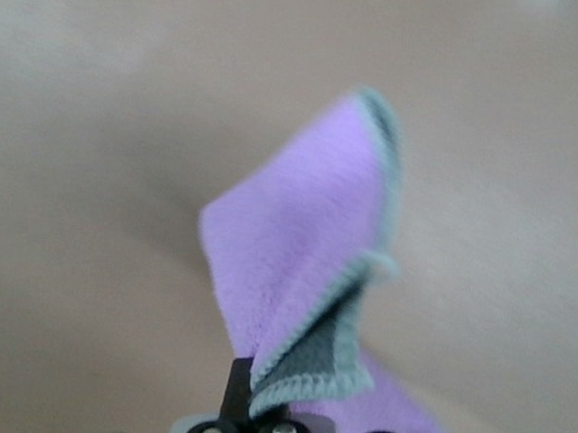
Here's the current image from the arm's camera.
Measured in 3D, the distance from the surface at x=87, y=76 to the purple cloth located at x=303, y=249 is thirty-six centimetres.
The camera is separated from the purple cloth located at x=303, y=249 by sixteen centimetres.
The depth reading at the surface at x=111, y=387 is forty-five centimetres.
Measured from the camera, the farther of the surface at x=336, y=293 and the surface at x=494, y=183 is the surface at x=494, y=183.
